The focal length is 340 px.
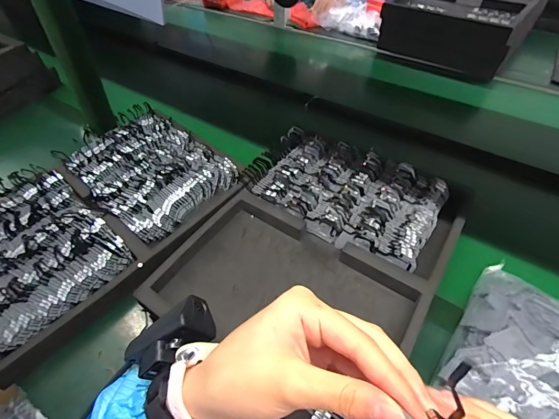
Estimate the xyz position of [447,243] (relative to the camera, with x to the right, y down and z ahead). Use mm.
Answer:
(224, 46, 483)

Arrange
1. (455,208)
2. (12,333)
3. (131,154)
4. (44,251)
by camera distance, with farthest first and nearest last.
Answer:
(131,154)
(455,208)
(44,251)
(12,333)

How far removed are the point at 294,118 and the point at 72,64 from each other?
73.8 cm

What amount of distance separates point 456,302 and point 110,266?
45.7 centimetres

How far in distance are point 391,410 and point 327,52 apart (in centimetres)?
109.0

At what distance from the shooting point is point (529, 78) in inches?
34.95

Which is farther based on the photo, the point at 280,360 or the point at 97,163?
the point at 97,163

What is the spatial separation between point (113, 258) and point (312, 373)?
0.37 meters

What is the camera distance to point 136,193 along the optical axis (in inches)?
20.29

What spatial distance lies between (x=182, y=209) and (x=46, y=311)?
0.22m

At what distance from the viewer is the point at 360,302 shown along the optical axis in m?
0.44

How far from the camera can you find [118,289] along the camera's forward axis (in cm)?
43.0

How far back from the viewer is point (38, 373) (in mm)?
384

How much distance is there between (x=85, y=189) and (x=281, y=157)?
1.079ft

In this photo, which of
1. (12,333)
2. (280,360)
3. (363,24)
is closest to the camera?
(280,360)

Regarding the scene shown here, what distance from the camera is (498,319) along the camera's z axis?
396 mm

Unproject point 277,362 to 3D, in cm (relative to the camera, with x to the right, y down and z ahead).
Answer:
(-0.2, 7.7, 17.2)

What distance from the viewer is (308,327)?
0.589ft

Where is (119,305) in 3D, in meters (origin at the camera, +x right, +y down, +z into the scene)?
(-0.212, 0.128, 0.433)

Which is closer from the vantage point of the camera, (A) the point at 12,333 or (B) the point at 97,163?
(A) the point at 12,333

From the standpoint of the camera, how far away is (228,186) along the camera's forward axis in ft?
1.83

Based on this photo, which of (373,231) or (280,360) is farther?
(373,231)

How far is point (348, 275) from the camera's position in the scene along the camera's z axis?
46.5cm
